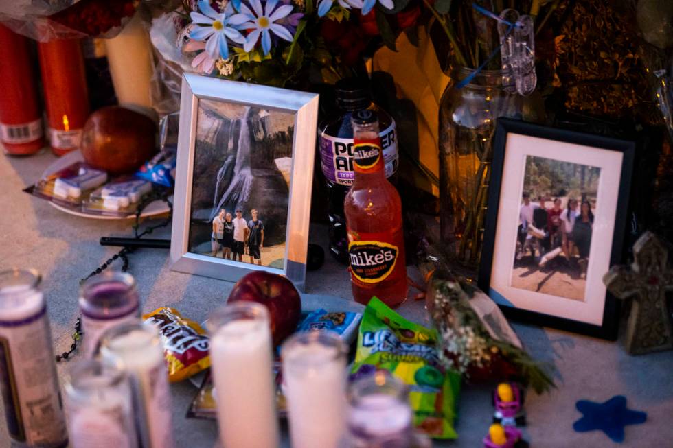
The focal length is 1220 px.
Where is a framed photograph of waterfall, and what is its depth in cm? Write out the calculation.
Location: (242, 179)
Opposite edges: (238, 278), (246, 84)
Size in the image = √((246 - 238)² + (278 - 84)²) = 194 px
Actual size ≈ 21.4 cm
Depth = focal length × actual size / size in the image = 1220 × 21.4 / 194 = 134.6 cm
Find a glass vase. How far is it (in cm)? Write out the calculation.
Location: (472, 158)
Opposite edges: (455, 267), (486, 71)
Size in the image = √((486 - 455)² + (267 - 71)²) = 198 px
Actual size ≈ 21.1 cm
Depth = focal length × actual size / size in the image = 1220 × 21.1 / 198 = 130.0 cm
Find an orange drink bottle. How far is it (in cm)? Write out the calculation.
Location: (373, 220)
Opposite edges: (364, 110), (383, 301)
Size in the image = √((383 - 364)² + (301 - 110)²) = 192 px
Actual size ≈ 19.9 cm
Depth = focal length × actual size / size in the image = 1220 × 19.9 / 192 = 126.4 cm
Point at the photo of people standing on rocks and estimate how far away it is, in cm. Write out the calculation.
Location: (242, 183)
Opposite edges: (240, 261), (242, 105)
Size in the image = √((242 - 240)² + (261 - 105)²) = 156 px
Actual size ≈ 17.3 cm
Depth = focal length × actual size / size in the image = 1220 × 17.3 / 156 = 135.3 cm
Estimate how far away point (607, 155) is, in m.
1.196
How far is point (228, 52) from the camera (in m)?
1.275
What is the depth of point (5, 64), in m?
1.636
